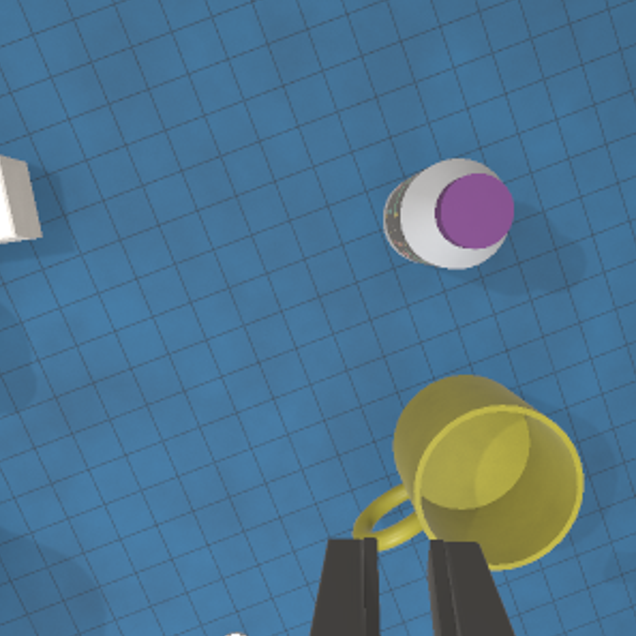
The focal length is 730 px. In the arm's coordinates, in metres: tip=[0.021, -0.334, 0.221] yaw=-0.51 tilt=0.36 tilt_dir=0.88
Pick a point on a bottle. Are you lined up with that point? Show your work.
Bottle: at (457, 213)
Spot straight below the gripper: (328, 327)
Offset right in the image ≈ 0.045 m
Offset up in the image ≈ 0.062 m
Image right, in the arm's axes = (cos(yaw), sin(yaw)) = (cos(-0.51), sin(-0.51)) = (0.873, -0.488)
Image up, in the arm's axes = (-sin(yaw), cos(yaw)) = (0.488, 0.873)
Move = offset right × image right + offset up × image up = 0.045 × (0.873, -0.488) + 0.062 × (0.488, 0.873) = (0.070, 0.032) m
Goal = tip + move = (0.021, -0.334) + (0.070, 0.032) = (0.091, -0.302) m
Length of the move = √(0.070² + 0.032²) = 0.077 m
Lined up (within 0.02 m)? 0.077 ≥ 0.02, so no
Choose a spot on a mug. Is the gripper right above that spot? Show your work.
Mug: at (480, 474)
Spot straight below the gripper: (328, 327)
Offset right in the image ≈ 0.092 m
Offset up in the image ≈ -0.085 m
Image right, in the arm's axes = (cos(yaw), sin(yaw)) = (cos(-0.51), sin(-0.51)) = (0.873, -0.488)
Image up, in the arm's axes = (-sin(yaw), cos(yaw)) = (0.488, 0.873)
Move = offset right × image right + offset up × image up = 0.092 × (0.873, -0.488) + (-0.085) × (0.488, 0.873) = (0.039, -0.119) m
Goal = tip + move = (0.021, -0.334) + (0.039, -0.119) = (0.060, -0.453) m
Length of the move = √(0.039² + (-0.119)²) = 0.125 m
Lined up (within 0.02 m)? 0.125 ≥ 0.02, so no
